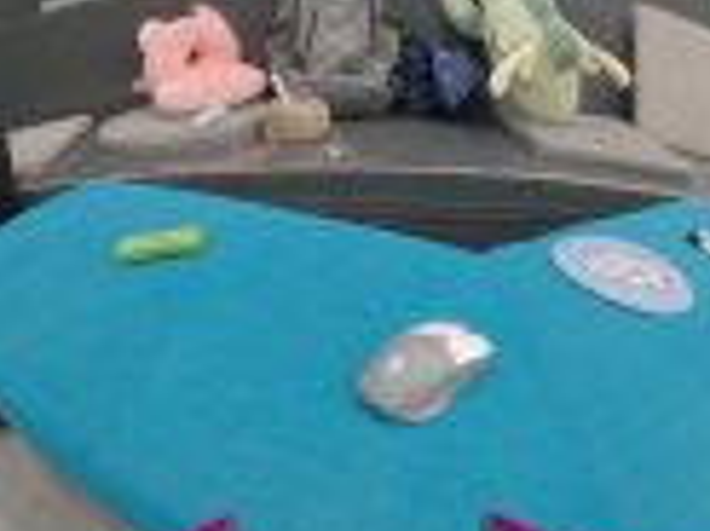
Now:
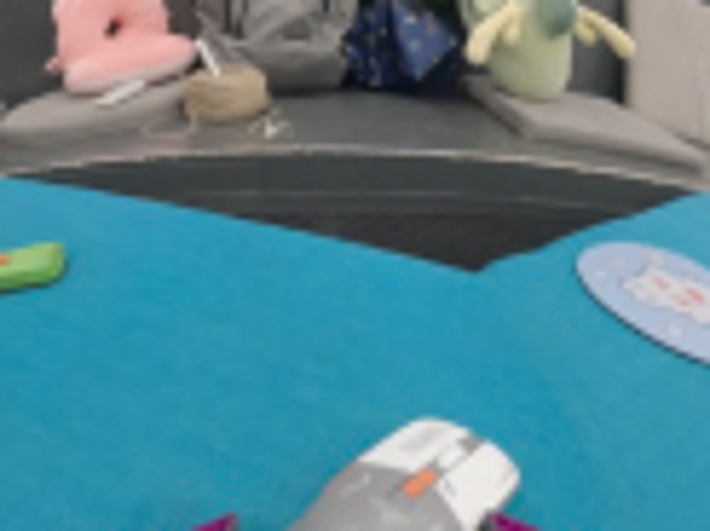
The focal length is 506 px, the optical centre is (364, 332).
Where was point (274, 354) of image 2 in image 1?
[354, 294]
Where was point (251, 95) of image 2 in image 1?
[317, 121]
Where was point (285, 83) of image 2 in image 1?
[343, 110]
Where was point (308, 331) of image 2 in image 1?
[374, 283]
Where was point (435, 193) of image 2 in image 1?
[462, 202]
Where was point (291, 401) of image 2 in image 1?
[366, 316]
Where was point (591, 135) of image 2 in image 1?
[591, 154]
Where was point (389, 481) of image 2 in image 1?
[419, 337]
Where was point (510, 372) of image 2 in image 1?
[494, 307]
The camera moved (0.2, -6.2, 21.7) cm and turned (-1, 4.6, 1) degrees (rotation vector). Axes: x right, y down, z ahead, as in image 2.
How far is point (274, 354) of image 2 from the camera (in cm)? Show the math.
Same point in image 1: (354, 294)
Lens distortion: small
With the camera's turn undone = (354, 294) rotated by (1, -4.6, -1) degrees = (312, 285)
Disparity in y = 285 - 354 = -69 px
Pixels from centre = 285 - 332 = -47 px
Depth = (focal length · move down - pixels from centre · move ahead) / disparity = (506 · (-6.2) - (-47) · 21.7) / (-69) = (-3137.2 - (-1019.9)) / (-69) = -2117.3 / (-69) = 30.7 cm
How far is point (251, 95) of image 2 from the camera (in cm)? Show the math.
Same point in image 1: (317, 121)
Lens distortion: too large to triangulate
Estimated depth ≈ 76.9 cm
